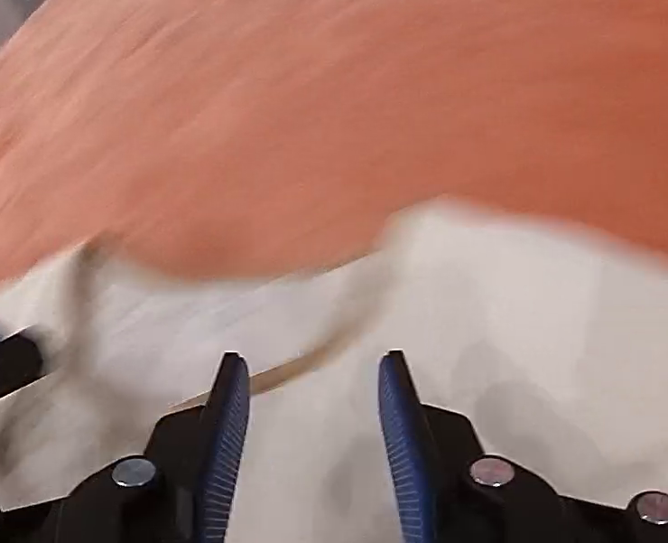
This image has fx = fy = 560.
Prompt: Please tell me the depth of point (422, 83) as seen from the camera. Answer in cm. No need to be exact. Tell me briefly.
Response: In camera coordinates, point (422, 83) has a depth of 29 cm.

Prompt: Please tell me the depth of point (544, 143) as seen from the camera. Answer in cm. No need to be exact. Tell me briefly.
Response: In camera coordinates, point (544, 143) has a depth of 23 cm.

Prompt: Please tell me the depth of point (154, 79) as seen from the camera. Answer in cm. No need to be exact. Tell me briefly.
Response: In camera coordinates, point (154, 79) has a depth of 41 cm.

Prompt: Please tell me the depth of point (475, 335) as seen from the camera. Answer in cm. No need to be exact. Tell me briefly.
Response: In camera coordinates, point (475, 335) has a depth of 16 cm.

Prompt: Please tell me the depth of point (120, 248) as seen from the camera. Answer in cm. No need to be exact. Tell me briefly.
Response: In camera coordinates, point (120, 248) has a depth of 29 cm.

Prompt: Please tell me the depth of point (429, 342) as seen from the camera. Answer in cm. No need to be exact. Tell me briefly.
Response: In camera coordinates, point (429, 342) has a depth of 16 cm.

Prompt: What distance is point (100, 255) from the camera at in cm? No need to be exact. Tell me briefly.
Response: Point (100, 255) lies at roughly 28 cm from the camera.

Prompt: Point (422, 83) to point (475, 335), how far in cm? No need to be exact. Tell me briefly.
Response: distance from point (422, 83) to point (475, 335) is roughly 18 cm

